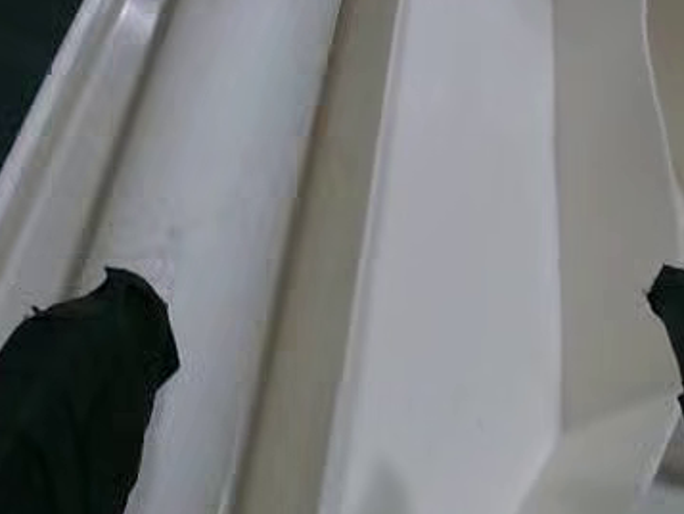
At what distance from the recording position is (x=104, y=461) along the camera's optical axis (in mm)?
80

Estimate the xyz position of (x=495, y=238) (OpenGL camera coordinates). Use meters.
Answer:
(0.040, 0.004, -0.197)

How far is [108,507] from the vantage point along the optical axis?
0.08 m

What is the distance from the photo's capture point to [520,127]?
0.21m

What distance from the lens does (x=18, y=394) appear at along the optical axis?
2.73 inches

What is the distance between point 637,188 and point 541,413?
0.06 m

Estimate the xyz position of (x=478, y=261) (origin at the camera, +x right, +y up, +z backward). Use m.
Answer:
(0.034, -0.002, -0.192)

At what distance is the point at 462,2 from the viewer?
0.21m

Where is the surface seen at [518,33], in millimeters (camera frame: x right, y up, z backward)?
(53, 66, -228)

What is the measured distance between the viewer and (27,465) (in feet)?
0.22

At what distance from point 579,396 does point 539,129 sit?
0.08 metres

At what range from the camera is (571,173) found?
0.21m

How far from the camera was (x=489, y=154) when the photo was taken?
20.6cm

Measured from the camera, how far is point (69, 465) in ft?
0.24

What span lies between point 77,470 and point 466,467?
0.363ft
